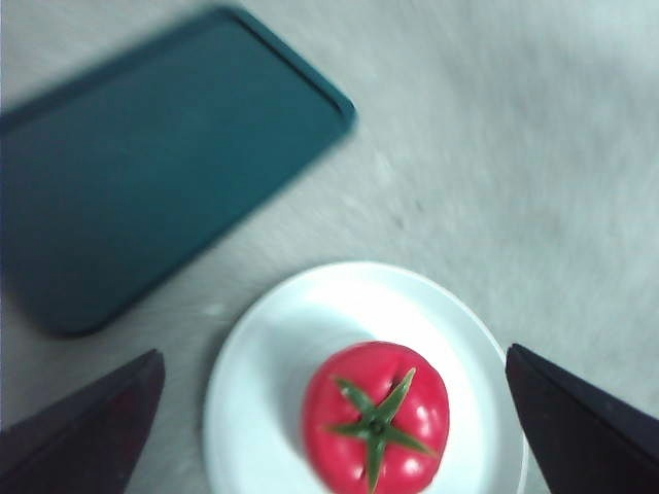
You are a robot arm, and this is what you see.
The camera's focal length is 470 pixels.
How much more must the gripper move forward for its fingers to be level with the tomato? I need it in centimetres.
8.4 centimeters

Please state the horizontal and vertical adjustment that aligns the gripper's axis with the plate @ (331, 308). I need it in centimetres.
0.5 centimeters left; 7.4 centimeters down

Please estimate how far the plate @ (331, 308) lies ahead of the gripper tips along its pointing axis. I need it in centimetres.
16.8 centimeters

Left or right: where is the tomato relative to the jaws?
right

